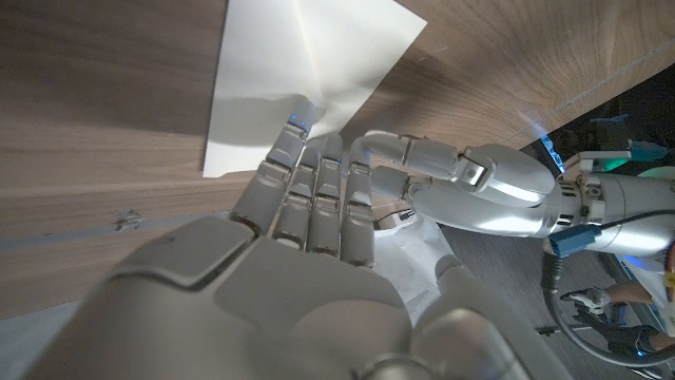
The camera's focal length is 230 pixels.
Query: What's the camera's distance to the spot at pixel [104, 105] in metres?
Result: 0.112 m
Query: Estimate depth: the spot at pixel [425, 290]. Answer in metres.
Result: 0.714 m
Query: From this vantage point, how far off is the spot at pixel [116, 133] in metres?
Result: 0.128 m
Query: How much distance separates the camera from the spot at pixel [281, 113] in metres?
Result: 0.163 m
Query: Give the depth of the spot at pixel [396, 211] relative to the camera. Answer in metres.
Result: 0.745 m
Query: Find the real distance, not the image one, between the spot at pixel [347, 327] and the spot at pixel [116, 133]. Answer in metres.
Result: 0.156 m
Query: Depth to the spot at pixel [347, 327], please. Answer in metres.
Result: 0.062 m
